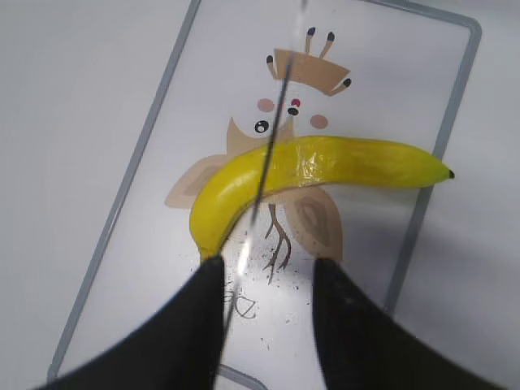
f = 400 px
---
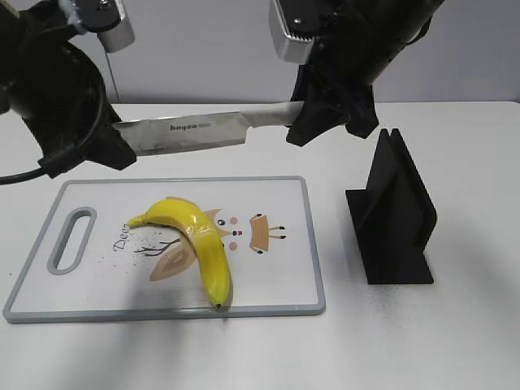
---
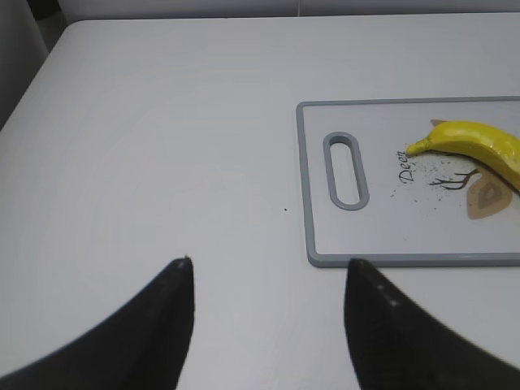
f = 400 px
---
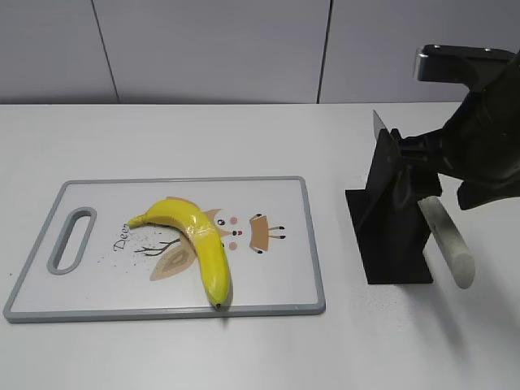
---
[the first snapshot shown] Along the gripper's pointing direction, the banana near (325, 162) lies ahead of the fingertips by 15.4 cm.
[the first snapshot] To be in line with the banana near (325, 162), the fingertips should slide 3.9 cm to the right.
